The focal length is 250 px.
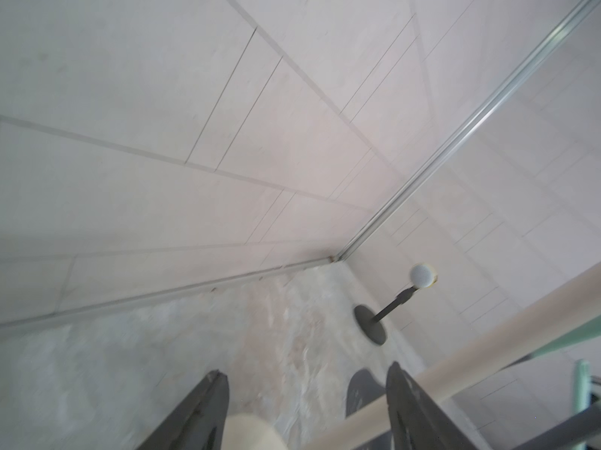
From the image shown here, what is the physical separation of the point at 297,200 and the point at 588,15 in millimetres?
828

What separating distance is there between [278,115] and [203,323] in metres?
0.28

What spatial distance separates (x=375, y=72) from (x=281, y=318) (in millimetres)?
406

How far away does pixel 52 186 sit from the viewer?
0.20 metres

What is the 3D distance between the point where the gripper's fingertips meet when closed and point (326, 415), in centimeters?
37.2

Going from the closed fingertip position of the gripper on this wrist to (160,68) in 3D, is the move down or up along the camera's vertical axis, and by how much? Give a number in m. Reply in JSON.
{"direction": "up", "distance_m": 0.166}

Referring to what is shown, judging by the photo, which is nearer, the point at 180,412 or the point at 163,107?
the point at 180,412

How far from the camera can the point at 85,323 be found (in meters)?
0.28

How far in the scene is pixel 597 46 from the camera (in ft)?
2.01

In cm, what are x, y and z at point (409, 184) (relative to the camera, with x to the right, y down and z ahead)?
(35.3, -12.0, 80.6)

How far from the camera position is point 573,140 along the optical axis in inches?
24.71

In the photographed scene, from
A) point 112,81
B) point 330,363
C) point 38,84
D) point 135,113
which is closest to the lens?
point 38,84

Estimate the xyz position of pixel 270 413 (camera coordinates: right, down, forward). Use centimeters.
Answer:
(-4.0, 23.9, 33.2)

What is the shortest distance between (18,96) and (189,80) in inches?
4.08

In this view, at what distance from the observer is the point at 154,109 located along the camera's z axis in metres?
0.21

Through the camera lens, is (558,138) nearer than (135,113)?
No

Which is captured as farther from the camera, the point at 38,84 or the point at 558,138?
the point at 558,138

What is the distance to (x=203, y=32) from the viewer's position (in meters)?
0.20

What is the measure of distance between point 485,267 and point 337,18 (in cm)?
75.6

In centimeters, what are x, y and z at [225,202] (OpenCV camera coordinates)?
(-9.9, -2.7, 34.1)

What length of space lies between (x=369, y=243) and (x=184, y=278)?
658 millimetres

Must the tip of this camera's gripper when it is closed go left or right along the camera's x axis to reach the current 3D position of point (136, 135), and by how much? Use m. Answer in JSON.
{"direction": "left", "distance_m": 0.140}

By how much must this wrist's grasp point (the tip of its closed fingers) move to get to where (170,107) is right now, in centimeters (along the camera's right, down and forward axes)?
(-11.3, -14.7, 12.9)

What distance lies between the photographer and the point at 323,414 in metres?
0.38

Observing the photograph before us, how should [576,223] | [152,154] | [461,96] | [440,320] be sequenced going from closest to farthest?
[152,154] < [461,96] < [576,223] < [440,320]

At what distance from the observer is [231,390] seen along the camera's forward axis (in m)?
0.32

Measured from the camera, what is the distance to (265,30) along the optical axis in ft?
0.74
